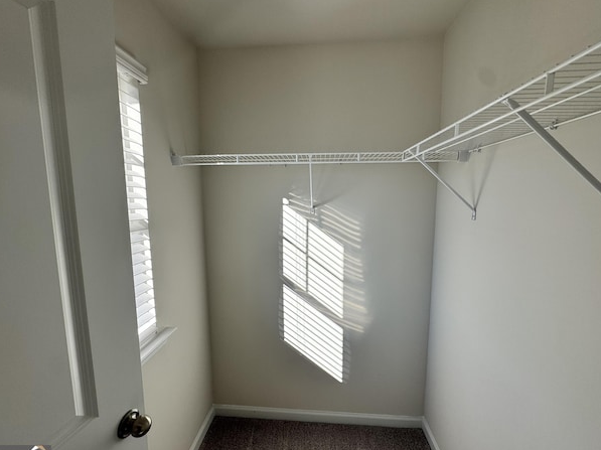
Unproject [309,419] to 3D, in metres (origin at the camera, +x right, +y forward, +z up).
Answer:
(0.06, 2.16, -1.36)

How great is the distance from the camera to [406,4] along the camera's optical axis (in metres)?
1.51

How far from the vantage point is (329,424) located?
2133mm

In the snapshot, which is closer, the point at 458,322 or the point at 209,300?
the point at 458,322

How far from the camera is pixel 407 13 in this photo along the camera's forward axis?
1582 millimetres

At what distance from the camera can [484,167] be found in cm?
135

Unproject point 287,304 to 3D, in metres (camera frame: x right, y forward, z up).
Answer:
(-0.09, 2.08, -0.54)

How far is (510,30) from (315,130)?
104cm

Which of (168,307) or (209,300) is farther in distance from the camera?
(209,300)

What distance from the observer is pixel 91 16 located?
2.08 feet

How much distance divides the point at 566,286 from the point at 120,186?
4.05ft

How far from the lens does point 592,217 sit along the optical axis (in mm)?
810

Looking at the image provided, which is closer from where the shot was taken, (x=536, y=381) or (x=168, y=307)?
(x=536, y=381)

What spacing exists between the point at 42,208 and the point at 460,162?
1669 mm

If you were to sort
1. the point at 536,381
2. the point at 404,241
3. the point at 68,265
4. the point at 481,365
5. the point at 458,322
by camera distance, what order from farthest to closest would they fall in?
1. the point at 404,241
2. the point at 458,322
3. the point at 481,365
4. the point at 536,381
5. the point at 68,265

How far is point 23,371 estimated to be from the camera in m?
0.49

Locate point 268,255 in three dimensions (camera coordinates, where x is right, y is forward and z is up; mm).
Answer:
(-214, 2057, -202)

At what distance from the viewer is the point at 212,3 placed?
1488mm

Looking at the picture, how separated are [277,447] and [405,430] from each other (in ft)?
2.85

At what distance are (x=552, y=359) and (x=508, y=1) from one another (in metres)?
1.28

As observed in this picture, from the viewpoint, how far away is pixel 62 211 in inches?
22.0

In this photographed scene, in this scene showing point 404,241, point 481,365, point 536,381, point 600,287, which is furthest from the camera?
point 404,241

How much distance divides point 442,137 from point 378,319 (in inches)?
47.0
